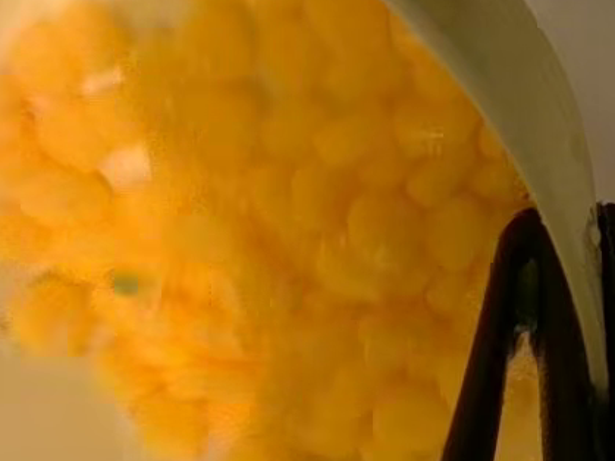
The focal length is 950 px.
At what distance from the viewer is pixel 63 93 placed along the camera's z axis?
0.194 metres

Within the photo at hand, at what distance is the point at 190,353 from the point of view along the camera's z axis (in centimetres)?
19.7

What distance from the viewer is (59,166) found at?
7.91 inches

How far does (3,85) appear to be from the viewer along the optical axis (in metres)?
0.197

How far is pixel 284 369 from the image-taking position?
183mm

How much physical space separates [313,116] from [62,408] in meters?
0.089

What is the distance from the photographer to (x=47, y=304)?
8.34 inches

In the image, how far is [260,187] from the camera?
0.592 feet

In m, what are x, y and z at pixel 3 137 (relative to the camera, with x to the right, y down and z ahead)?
(-0.058, -0.018, 0.201)

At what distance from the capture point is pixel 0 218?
20.7 centimetres

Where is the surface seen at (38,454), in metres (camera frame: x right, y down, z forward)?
(-0.055, 0.048, 0.212)

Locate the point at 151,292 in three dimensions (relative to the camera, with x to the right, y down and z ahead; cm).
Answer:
(-3.0, 1.3, 20.0)

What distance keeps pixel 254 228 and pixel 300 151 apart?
0.018 metres

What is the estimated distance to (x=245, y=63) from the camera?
0.582 feet
